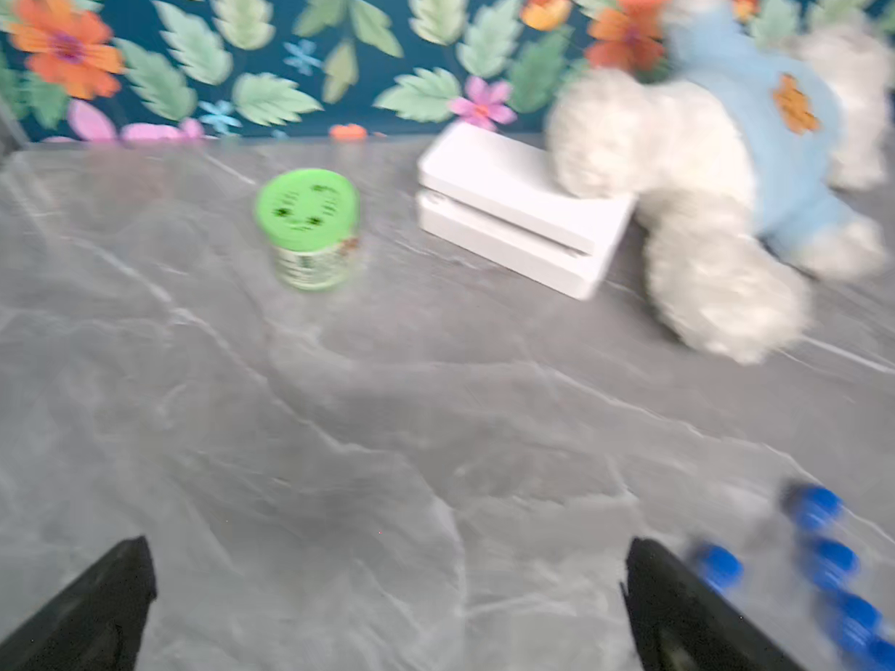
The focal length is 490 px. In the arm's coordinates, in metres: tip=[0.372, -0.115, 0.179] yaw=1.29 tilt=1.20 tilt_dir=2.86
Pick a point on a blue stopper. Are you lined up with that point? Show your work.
Blue stopper: at (818, 507)
Where the gripper would land if it went straight down: (403, 669)
Error right in the image ≈ 0.212 m
Error up in the image ≈ 0.061 m
Image right, in the arm's axes = (cos(yaw), sin(yaw)) = (cos(1.29), sin(1.29)) = (0.277, 0.961)
Image up, in the arm's axes = (-sin(yaw), cos(yaw)) = (-0.961, 0.277)
Move = error right * image right + error up * image up = 0.212 * (0.277, 0.961) + 0.061 * (-0.961, 0.277) = (0.000, 0.221) m
New position = tip + move = (0.372, -0.115) + (0.000, 0.221) = (0.372, 0.106) m
Distance to move = sqrt(0.000^2 + 0.221^2) = 0.221 m
Lined up (within 0.02 m)? 0.221 >= 0.02, so no
